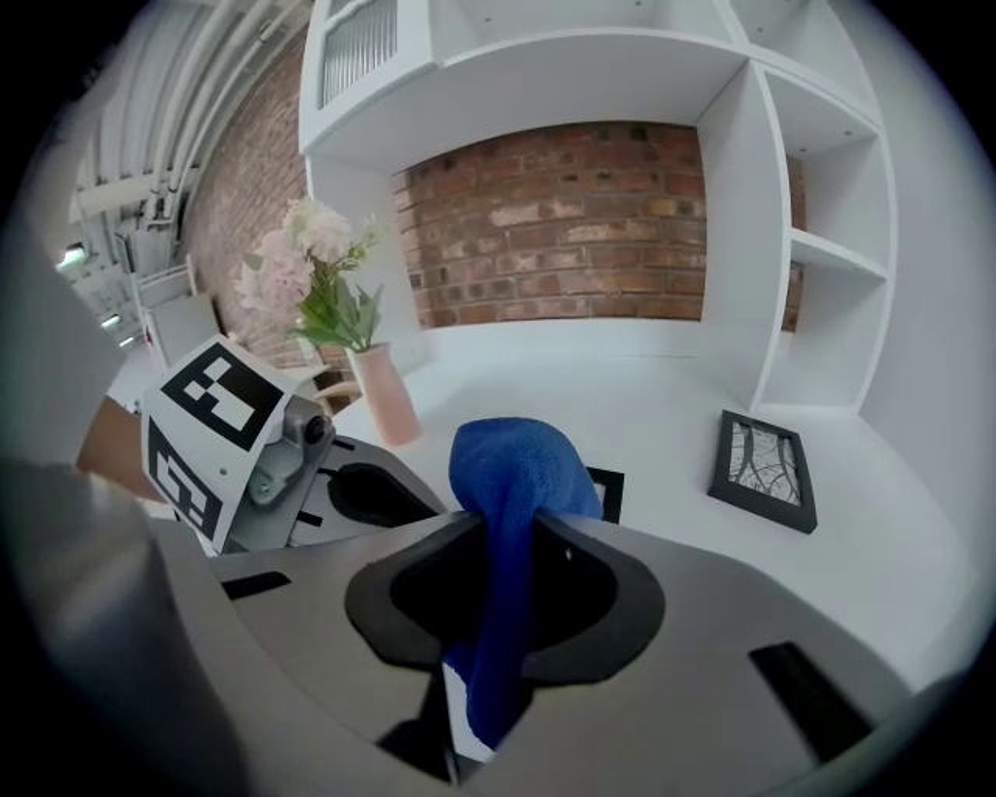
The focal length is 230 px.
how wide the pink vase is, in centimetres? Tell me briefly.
5.2 centimetres, roughly.
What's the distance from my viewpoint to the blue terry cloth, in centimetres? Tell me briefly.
Depth: 10.6 centimetres.
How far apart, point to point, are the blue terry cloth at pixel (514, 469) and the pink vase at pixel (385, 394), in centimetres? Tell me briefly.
My estimate is 23.0 centimetres.
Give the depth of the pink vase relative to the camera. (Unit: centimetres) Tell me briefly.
The pink vase sits about 27.2 centimetres away.
